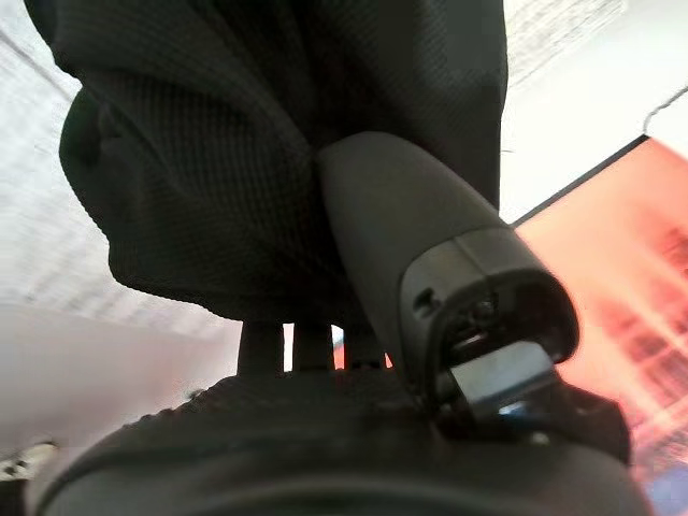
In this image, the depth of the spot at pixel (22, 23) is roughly 21.6 inches.
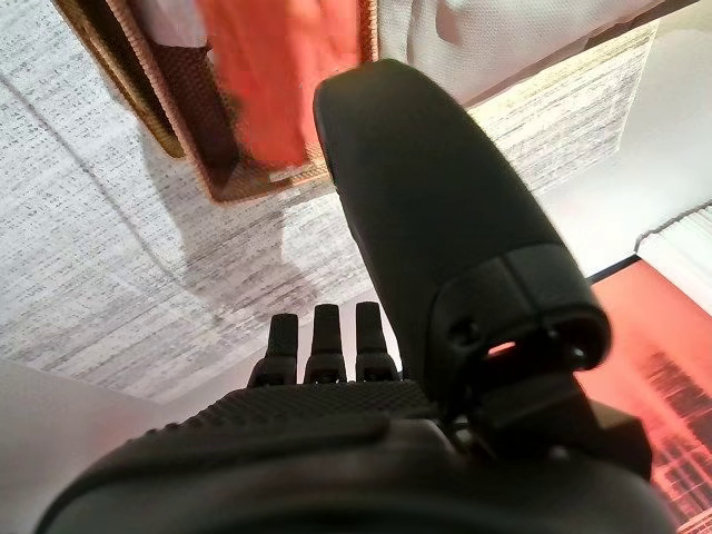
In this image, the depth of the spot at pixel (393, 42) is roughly 18.2 inches.
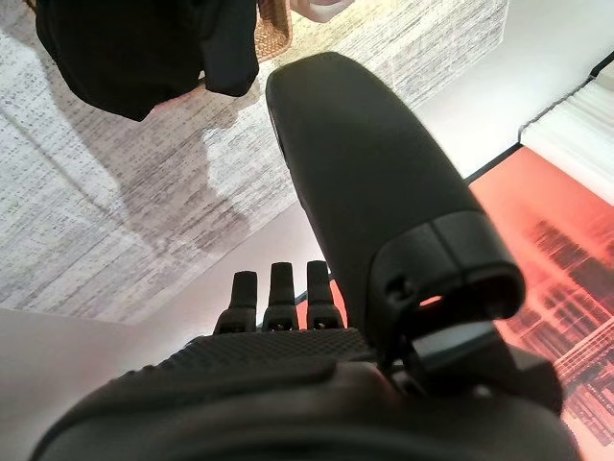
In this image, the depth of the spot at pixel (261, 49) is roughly 20.9 inches.
